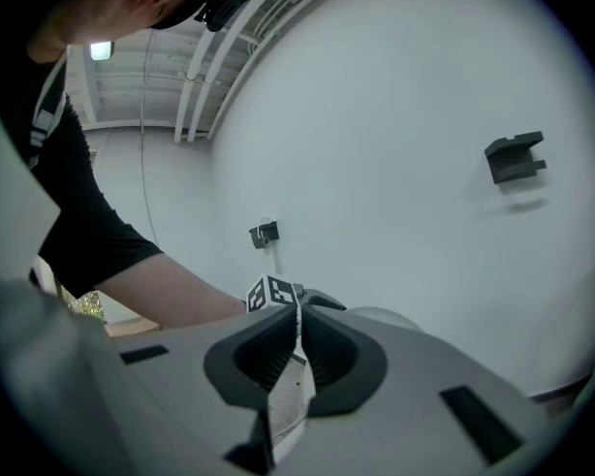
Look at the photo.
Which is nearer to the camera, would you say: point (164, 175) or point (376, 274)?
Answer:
point (376, 274)
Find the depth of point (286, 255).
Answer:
~856 millimetres
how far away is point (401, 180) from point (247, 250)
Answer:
~1138 millimetres
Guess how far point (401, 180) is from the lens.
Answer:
~399 millimetres
